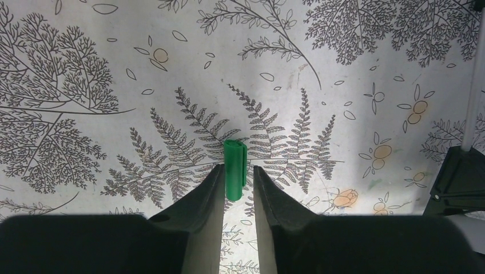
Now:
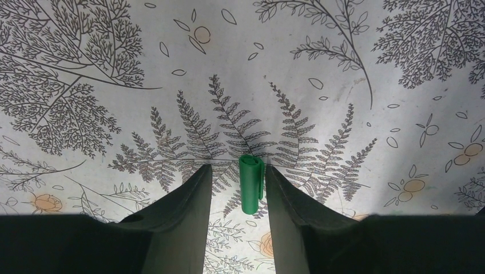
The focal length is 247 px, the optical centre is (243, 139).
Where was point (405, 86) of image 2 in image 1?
[343, 63]
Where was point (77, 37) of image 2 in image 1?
[54, 79]
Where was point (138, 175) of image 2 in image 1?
[130, 196]
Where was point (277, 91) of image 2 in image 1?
[236, 90]
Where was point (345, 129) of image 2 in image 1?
[304, 112]
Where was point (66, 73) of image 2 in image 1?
[48, 113]
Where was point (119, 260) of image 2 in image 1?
on the gripper
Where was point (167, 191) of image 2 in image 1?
[160, 206]
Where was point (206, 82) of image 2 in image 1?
[173, 95]
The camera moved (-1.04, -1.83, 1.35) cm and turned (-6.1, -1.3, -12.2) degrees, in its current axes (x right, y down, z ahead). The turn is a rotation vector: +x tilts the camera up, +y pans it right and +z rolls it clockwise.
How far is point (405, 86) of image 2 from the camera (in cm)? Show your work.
In image 1: (343, 63)
Lens distortion: small
With the camera's turn undone = (343, 63) rotated by (6.1, 1.3, 12.2) degrees = (371, 57)
Disparity in x = 371 - 405 = -34 px
Pixels from centre = 371 - 243 = 128 px
Depth = (focal length × move right - pixels from centre × move ahead) / disparity = (247 × (-1.04) - 128 × 1.35) / (-34) = (-256.88 - 172.8) / (-34) = -429.68 / (-34) = 12.6 cm
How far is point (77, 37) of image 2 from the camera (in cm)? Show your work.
In image 1: (54, 79)
Lens distortion: small
With the camera's turn undone = (54, 79) rotated by (6.1, 1.3, 12.2) degrees = (75, 12)
Disparity in y = 12 - 37 = -25 px
Pixels from centre = 12 - 139 = -127 px
Depth = (focal length × move down - pixels from centre × move ahead) / disparity = (247 × (-1.83) - (-127) × 1.35) / (-25) = (-452.01 - (-171.45)) / (-25) = -280.56 / (-25) = 11.2 cm
